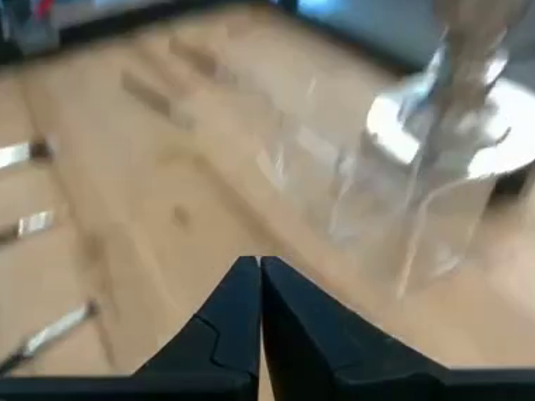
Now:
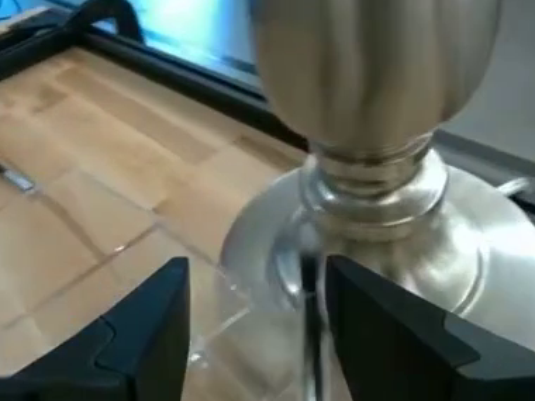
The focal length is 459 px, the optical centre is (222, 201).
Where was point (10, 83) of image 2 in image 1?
[206, 18]
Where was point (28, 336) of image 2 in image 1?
[244, 143]
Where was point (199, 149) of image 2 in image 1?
[346, 74]
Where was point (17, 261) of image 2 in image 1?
[231, 111]
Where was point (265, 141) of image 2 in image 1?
[391, 75]
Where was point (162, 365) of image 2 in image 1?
on the gripper
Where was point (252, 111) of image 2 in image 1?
[386, 56]
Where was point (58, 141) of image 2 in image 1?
[247, 56]
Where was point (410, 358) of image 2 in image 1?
on the gripper
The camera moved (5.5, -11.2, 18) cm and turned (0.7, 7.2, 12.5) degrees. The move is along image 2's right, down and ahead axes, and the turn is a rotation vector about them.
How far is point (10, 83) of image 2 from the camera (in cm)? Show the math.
Match in image 1: (206, 18)
Lens distortion: small
With the camera's turn undone = (206, 18) rotated by (-0.7, -7.2, -12.5) degrees = (109, 35)
Disparity in x = 109 - 10 = 99 px
Pixels from centre = 109 - 222 = -113 px
Depth = (focal length * move right - pixels from centre * move ahead) / disparity = (459 * 5.5 - (-113) * 18) / 99 = (2524.5 - (-2034)) / 99 = 4558.5 / 99 = 46.0 cm
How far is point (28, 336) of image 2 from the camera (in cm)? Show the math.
Match in image 1: (244, 143)
Lens distortion: small
With the camera's turn undone = (244, 143) rotated by (-0.7, -7.2, -12.5) degrees = (174, 151)
Disparity in y = 151 - 336 = -185 px
Pixels from centre = 151 - 201 = -50 px
Depth = (focal length * move down - pixels from centre * move ahead) / disparity = (459 * (-11.2) - (-50) * 18) / (-185) = (-5140.8 - (-900)) / (-185) = -4240.8 / (-185) = 22.9 cm
